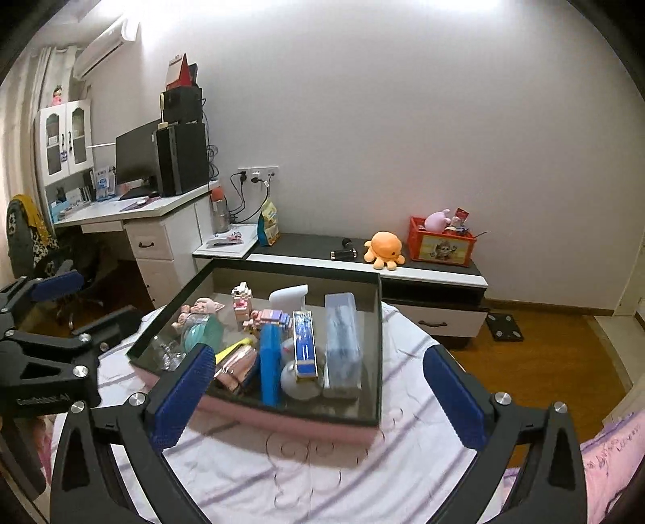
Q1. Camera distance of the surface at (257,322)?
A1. 0.285 metres.

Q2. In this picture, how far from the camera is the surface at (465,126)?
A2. 0.930 metres.

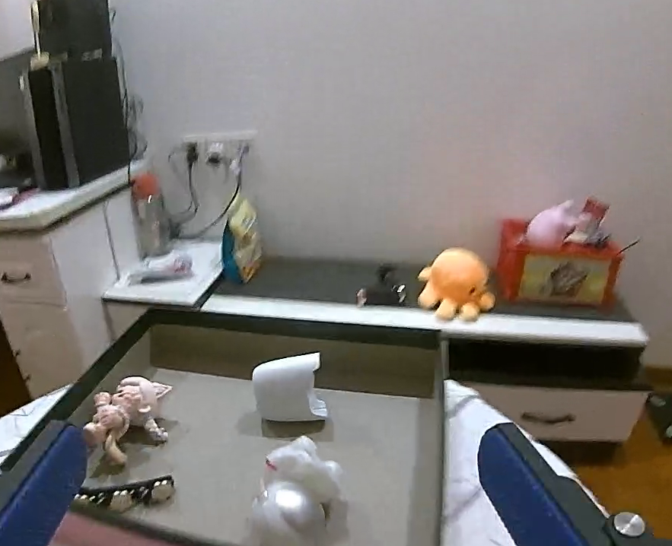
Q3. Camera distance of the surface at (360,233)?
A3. 1.411 metres.

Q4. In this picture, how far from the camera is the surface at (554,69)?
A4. 1.118 metres.

